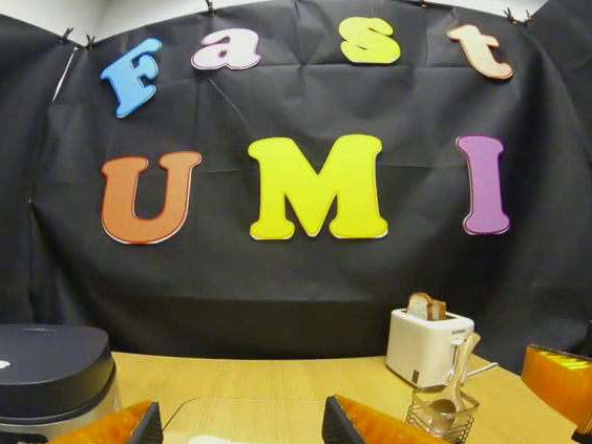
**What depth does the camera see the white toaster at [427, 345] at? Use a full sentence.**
The range from the camera to the white toaster at [427, 345] is 22.0in.

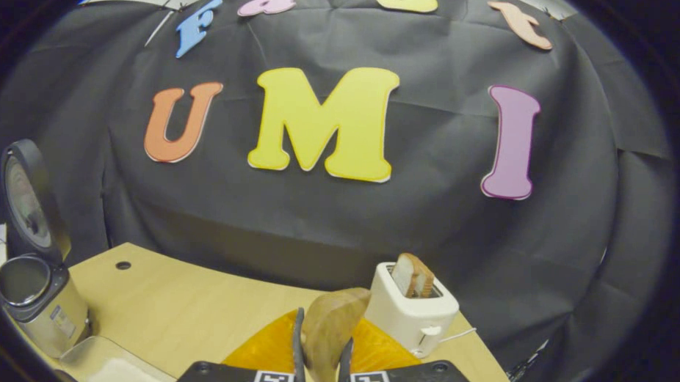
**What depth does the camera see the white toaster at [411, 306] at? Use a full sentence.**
The range from the camera to the white toaster at [411, 306] is 12.9in.

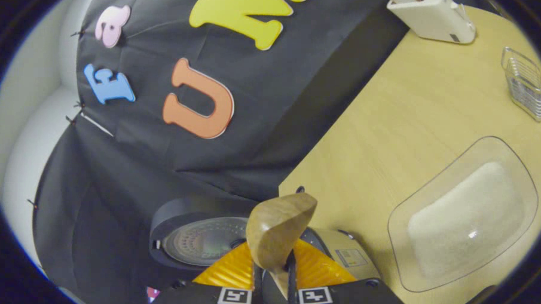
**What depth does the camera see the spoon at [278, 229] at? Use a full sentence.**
The range from the camera to the spoon at [278, 229] is 3.4in.

